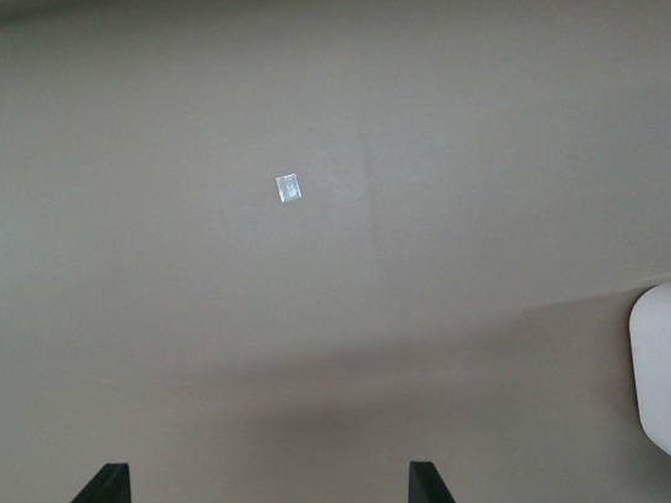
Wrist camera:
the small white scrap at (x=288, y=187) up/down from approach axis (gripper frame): 0.15 meters up.
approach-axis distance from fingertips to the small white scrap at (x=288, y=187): 0.40 meters.
